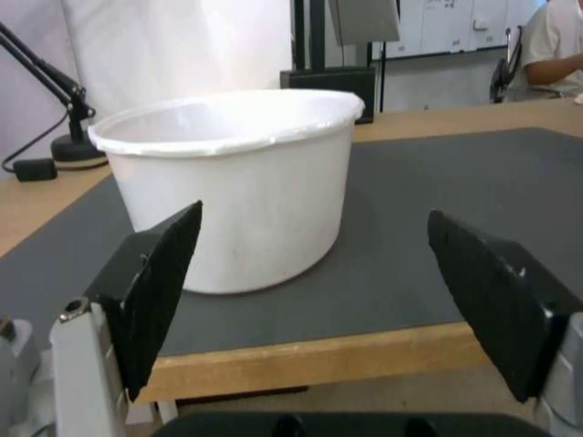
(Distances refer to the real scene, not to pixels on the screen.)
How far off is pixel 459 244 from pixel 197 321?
6.80 inches

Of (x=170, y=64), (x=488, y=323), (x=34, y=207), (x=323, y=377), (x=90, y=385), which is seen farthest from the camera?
(x=170, y=64)

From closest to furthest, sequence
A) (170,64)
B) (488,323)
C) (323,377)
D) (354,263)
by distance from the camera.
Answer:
(488,323), (323,377), (354,263), (170,64)

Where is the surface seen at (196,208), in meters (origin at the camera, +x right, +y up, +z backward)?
(-0.041, 0.004, -0.128)

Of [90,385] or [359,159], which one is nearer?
[90,385]

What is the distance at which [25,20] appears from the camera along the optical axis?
66.4 centimetres

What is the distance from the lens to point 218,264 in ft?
0.718

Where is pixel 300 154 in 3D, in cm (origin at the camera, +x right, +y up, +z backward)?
(0.6, 3.2, -19.7)

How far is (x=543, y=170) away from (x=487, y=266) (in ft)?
1.326

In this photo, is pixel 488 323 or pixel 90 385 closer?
pixel 90 385

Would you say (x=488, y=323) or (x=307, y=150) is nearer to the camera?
(x=488, y=323)

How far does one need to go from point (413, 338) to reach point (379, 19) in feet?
5.949

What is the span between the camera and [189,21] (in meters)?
0.724

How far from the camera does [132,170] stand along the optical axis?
195 millimetres

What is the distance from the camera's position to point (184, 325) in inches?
8.25

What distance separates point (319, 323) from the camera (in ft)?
0.660

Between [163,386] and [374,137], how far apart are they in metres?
0.499

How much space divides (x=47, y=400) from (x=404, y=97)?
3307mm

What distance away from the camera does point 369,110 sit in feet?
2.225

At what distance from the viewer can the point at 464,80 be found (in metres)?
2.982

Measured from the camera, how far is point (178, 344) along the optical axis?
19.6 centimetres

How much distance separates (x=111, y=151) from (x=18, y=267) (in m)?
0.168

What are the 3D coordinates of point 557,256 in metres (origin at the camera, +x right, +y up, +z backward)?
(0.215, -0.023, -0.235)
